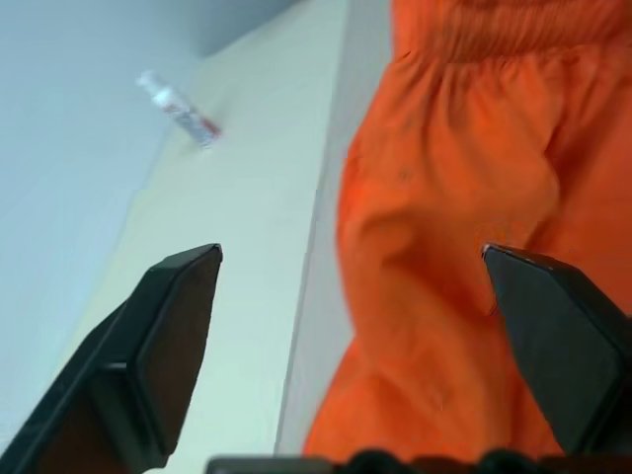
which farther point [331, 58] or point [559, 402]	point [331, 58]
